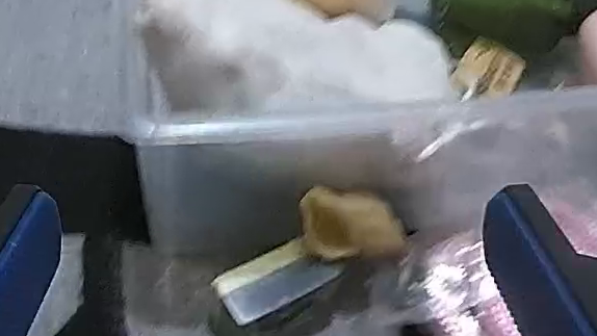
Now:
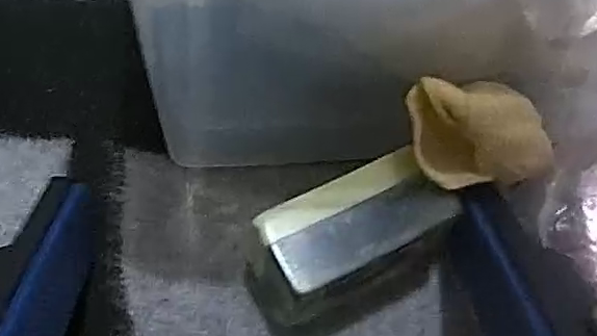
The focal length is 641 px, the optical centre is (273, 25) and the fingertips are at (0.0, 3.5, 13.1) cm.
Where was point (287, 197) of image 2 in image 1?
[231, 267]
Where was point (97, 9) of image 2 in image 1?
[95, 143]
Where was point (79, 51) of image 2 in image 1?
[83, 172]
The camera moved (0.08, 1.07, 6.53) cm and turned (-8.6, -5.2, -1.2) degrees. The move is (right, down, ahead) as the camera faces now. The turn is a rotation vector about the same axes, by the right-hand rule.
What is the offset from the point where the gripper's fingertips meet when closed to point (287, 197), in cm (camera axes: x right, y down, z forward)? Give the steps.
In image 1: (231, 267)
Lens distortion: too large to triangulate
Depth ≈ 12.6 cm
Right of the camera = (x - centre x) × depth / focal length = (287 - 273) × 12.6 / 641 = 0.3 cm
Down from the camera = (y - centre y) × depth / focal length = (197 - 25) × 12.6 / 641 = 3.4 cm
Offset = (right, down, depth) - fingertips = (0.3, 3.4, 12.6) - (0.0, 3.5, 13.1) = (0.3, -0.1, -0.5) cm
Would the fingertips close on that exact spot? yes
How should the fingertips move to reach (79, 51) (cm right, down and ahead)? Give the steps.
In image 1: (83, 172)
Lens distortion: too large to triangulate
Depth ≈ 14.2 cm
Right of the camera ≈ -4.5 cm
Down from the camera ≈ 0.6 cm
Offset = (right, down, depth) - fingertips = (-4.5, 0.6, 14.2) - (0.0, 3.5, 13.1) = (-4.5, -2.9, 1.1) cm
Would the fingertips close on that exact spot? no
